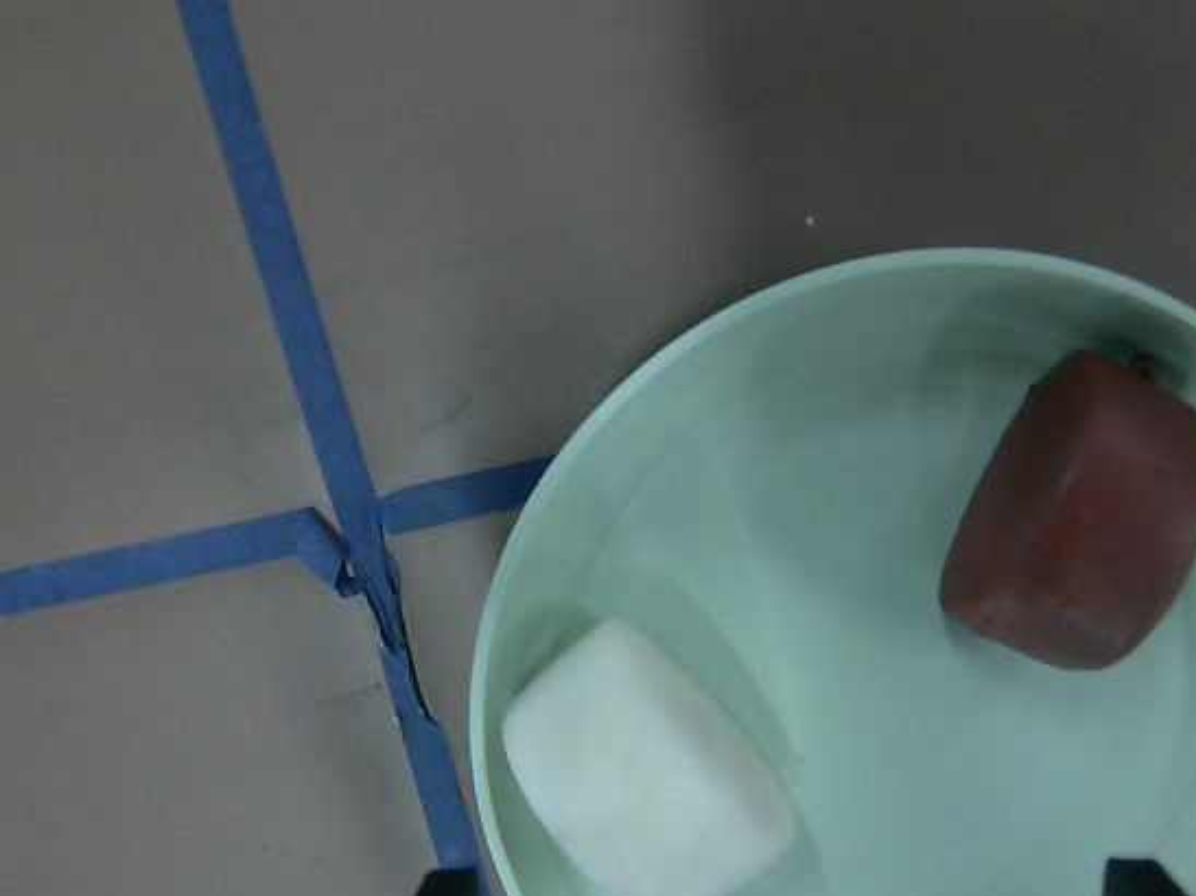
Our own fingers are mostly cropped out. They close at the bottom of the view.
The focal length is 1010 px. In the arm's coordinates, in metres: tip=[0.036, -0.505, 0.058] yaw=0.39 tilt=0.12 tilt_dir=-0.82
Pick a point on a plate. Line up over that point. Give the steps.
Plate: at (875, 722)
Spot straight below the gripper: (752, 740)
Gap right in the image ≈ 0.029 m
Gap up in the image ≈ -0.001 m
Image right, in the arm's axes = (cos(yaw), sin(yaw)) = (cos(0.39), sin(0.39)) = (0.925, 0.380)
Image up, in the arm's axes = (-sin(yaw), cos(yaw)) = (-0.380, 0.925)
Move = gap right × image right + gap up × image up = 0.029 × (0.925, 0.380) + (-0.001) × (-0.380, 0.925) = (0.027, 0.010) m
Goal = tip + move = (0.036, -0.505) + (0.027, 0.010) = (0.063, -0.495) m
Distance to move = √(0.027² + 0.010²) = 0.029 m
Already lined up (within 0.02 m)? 0.029 ≥ 0.02, so no
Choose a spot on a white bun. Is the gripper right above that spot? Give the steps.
White bun: at (648, 772)
Spot straight below the gripper: (752, 740)
Gap right in the image ≈ -0.022 m
Gap up in the image ≈ -0.001 m
Image right, in the arm's axes = (cos(yaw), sin(yaw)) = (cos(0.39), sin(0.39)) = (0.925, 0.380)
Image up, in the arm's axes = (-sin(yaw), cos(yaw)) = (-0.380, 0.925)
Move = gap right × image right + gap up × image up = -0.022 × (0.925, 0.380) + (-0.001) × (-0.380, 0.925) = (-0.020, -0.009) m
Goal = tip + move = (0.036, -0.505) + (-0.020, -0.009) = (0.016, -0.514) m
Distance to move = √((-0.020)² + (-0.009)²) = 0.022 m
Lined up (within 0.02 m)? 0.022 ≥ 0.02, so no
